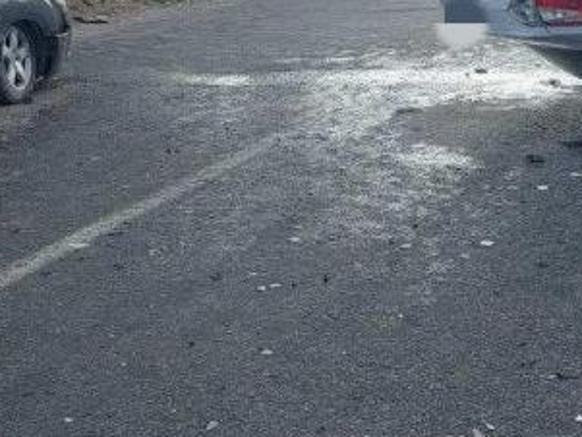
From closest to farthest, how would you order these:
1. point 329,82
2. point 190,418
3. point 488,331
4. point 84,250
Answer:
point 190,418, point 488,331, point 84,250, point 329,82

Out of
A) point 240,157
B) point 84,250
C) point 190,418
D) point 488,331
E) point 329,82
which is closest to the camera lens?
point 190,418

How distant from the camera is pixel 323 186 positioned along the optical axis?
22.5 ft

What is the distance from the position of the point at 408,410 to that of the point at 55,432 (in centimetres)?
109

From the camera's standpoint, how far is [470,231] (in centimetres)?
603

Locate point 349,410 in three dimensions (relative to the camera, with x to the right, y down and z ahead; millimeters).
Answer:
(186, 602, 4060)

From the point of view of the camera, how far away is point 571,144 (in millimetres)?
7844

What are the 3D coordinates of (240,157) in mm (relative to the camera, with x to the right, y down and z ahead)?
(-295, -366, 7545)

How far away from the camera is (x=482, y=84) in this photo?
10027mm

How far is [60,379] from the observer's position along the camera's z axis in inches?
170

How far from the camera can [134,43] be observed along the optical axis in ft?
41.9

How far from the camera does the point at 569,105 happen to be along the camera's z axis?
9059mm

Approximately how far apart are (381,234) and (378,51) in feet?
20.5

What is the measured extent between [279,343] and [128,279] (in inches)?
38.2

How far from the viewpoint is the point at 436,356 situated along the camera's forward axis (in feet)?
14.7

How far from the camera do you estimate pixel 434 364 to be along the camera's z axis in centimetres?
442

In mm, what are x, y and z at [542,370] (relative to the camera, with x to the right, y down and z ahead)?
(862, 515, 4362)

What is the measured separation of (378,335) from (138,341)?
2.86ft

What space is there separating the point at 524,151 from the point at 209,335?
3.53m

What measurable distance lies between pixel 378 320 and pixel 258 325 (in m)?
0.46

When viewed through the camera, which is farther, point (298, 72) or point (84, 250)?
point (298, 72)

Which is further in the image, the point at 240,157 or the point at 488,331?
the point at 240,157

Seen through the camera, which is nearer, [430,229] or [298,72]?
[430,229]
